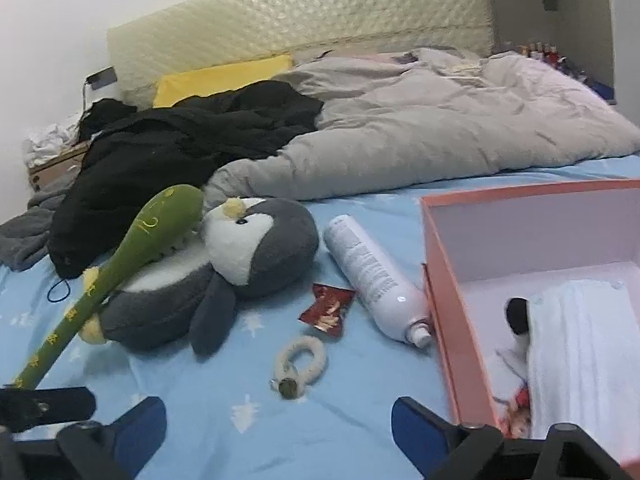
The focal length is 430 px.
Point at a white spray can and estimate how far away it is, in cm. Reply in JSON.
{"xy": [398, 306], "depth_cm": 41.5}
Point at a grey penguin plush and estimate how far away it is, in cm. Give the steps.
Location: (251, 246)
Opposite edges: (132, 349), (301, 204)
Apparent span = √((301 − 132)² + (349 − 204)²) = 223 px
Actual span ≈ 27.4 cm
Distance = focal length × actual span / apparent span = 430 × 27.4 / 223 = 52.8 cm
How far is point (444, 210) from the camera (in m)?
0.427
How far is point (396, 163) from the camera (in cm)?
65.7
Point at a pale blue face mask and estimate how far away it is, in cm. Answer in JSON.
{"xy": [588, 378], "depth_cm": 22.9}
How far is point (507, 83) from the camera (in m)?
0.939
